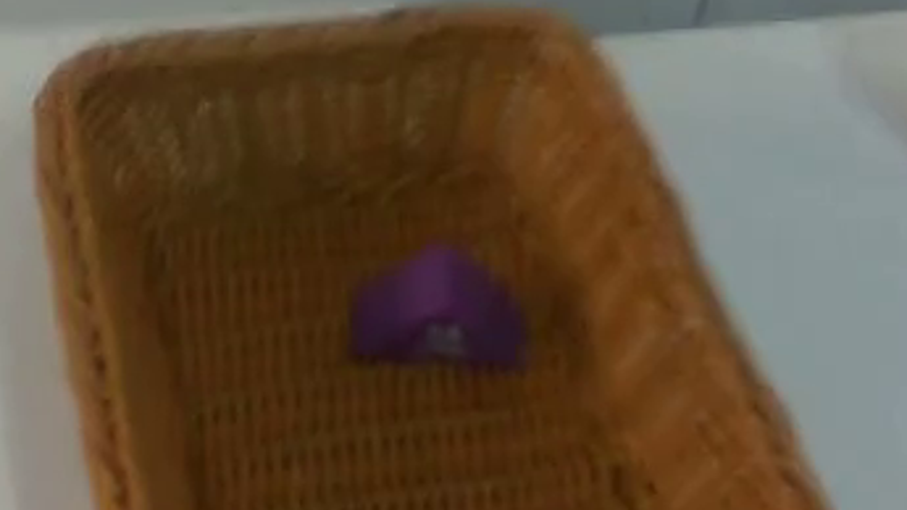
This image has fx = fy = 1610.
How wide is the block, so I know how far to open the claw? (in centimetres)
approximately 3.9 centimetres
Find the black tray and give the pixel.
I'd need a view that shows the black tray, and this one doesn't.
